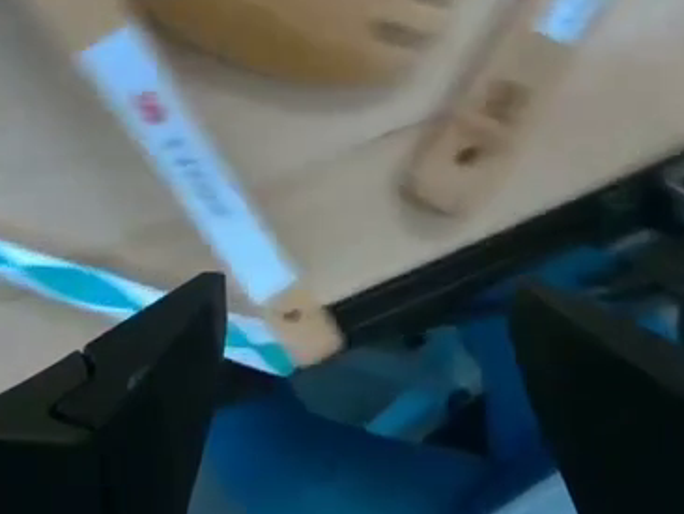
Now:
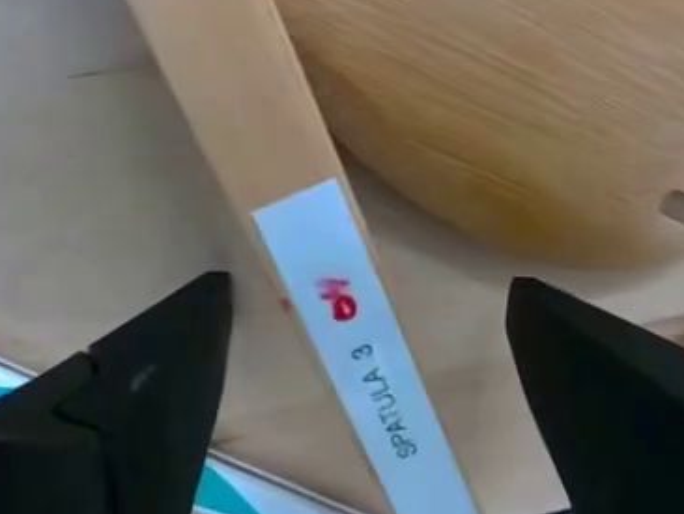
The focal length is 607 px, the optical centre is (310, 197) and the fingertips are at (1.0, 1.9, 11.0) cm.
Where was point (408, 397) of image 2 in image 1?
[216, 174]
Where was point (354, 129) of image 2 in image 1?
out of view
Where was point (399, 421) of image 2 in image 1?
[210, 192]
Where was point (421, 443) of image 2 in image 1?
[230, 207]
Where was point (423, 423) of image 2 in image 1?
[231, 191]
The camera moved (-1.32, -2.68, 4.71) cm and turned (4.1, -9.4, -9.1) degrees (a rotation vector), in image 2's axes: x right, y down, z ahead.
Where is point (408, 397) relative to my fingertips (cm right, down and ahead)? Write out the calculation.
In image 1: (216, 174)
Lens distortion: small
With the camera's turn undone = (216, 174) rotated by (-4.1, 9.4, 9.1) degrees = (317, 211)
Parallax in y = 211 - 397 = -186 px
Pixels from centre = 211 - 197 = 14 px
Depth = (focal length × move down - pixels from centre × move ahead) / parallax = (607 × (-2.68) - 14 × 4.71) / (-186) = (-1626.76 - 65.94) / (-186) = -1692.7 / (-186) = 9.1 cm
Right of the camera = (x - centre x) × depth / focal length = (408 - 310) × 9.1 / 607 = 1.5 cm
Down from the camera = (y - centre y) × depth / focal length = (397 - 197) × 9.1 / 607 = 3.0 cm
From the fingertips = (right, down, depth) - fingertips = (1.5, 3.0, 9.1) - (1.0, 1.9, 11.0) = (0.5, 1.1, -1.9) cm
Between the fingers? yes
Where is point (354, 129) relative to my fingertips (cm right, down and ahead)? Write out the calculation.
In image 1: out of view, so can't triangulate
Depth ≈ 9.0 cm
Right of the camera = (x - centre x) × depth / focal length = (354 - 310) × 9.0 / 607 = 0.7 cm
Down from the camera = (y - centre y) × depth / focal length = (129 - 197) × 9.0 / 607 = -1.0 cm
From the fingertips = (right, down, depth) - fingertips = (0.7, -1.0, 9.0) - (1.0, 1.9, 11.0) = (-0.3, -2.9, -2.0) cm
Between the fingers? no
